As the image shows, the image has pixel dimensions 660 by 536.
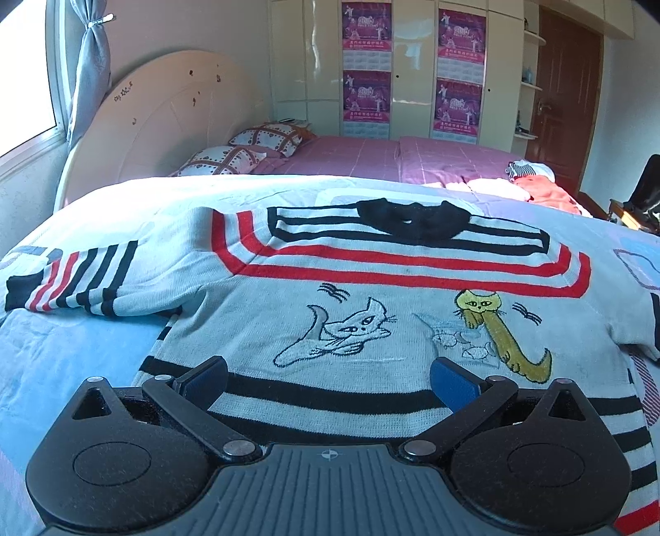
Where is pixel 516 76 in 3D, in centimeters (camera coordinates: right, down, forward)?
(149.8, -169.7, 171.1)

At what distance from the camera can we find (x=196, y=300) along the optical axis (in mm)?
261

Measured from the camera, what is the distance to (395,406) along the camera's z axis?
0.188 m

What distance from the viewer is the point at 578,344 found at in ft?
0.684

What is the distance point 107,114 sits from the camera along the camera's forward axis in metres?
0.740

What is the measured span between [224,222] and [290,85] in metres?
2.326

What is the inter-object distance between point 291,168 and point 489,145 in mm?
1850

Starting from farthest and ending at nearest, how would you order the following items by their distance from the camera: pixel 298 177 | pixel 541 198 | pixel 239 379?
pixel 541 198, pixel 298 177, pixel 239 379

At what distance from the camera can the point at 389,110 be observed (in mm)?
2158

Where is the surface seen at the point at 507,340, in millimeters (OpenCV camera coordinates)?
(148, 46, 226)

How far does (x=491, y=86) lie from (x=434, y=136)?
2.258 feet

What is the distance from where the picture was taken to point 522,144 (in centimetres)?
231.5

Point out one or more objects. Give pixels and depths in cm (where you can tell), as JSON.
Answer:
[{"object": "headboard", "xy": [165, 124], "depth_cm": 106.1}, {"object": "brown door", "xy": [569, 91]}, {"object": "pink sheet", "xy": [392, 159], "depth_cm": 149.8}, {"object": "small striped sweater", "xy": [371, 289], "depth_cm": 28.4}]

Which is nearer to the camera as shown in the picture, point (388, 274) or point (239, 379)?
point (239, 379)

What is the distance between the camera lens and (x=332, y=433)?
17.6 centimetres

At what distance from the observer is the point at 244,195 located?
46.1 cm

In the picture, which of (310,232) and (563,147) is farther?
(563,147)

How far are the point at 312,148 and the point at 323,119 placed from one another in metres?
0.832
